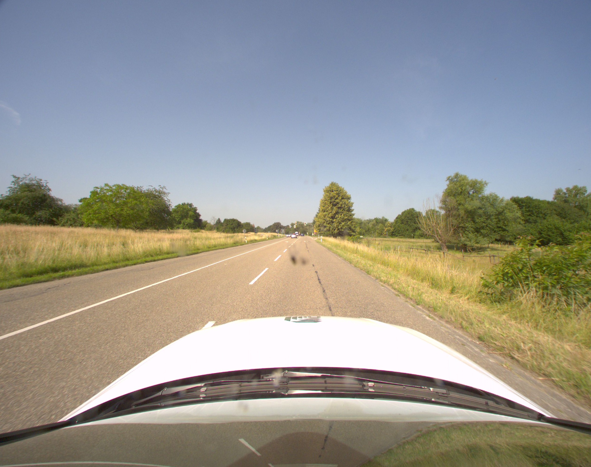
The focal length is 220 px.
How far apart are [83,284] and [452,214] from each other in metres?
61.8

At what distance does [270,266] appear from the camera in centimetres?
1042

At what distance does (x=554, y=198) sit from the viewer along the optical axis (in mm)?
75984

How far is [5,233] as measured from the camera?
1763 centimetres

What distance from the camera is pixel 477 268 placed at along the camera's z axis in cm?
604

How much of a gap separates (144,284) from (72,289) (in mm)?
1719

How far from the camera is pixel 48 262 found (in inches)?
364

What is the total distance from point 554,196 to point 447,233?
217ft

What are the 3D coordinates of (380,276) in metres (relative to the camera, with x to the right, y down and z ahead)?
(2.72, 1.48, 7.43)

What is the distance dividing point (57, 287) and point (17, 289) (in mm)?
915

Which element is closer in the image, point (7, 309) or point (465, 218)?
point (7, 309)

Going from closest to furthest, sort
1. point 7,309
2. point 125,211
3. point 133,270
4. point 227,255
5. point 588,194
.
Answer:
point 7,309 < point 133,270 < point 227,255 < point 125,211 < point 588,194

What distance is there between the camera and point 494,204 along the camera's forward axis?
149ft

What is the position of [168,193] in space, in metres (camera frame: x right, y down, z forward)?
(-31.54, -9.29, 53.27)

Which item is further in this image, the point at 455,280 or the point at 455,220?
the point at 455,220

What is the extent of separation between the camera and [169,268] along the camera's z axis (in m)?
9.91

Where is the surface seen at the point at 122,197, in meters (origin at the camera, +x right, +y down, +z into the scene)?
(-26.21, -5.00, 32.64)

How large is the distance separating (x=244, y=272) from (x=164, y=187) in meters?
53.2

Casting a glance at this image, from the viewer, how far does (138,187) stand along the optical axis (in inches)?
1983

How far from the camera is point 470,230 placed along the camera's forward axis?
4761 centimetres

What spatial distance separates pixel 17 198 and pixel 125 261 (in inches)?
2251

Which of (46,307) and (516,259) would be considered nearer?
(46,307)

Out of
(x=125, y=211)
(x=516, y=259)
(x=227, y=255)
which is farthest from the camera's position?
(x=125, y=211)
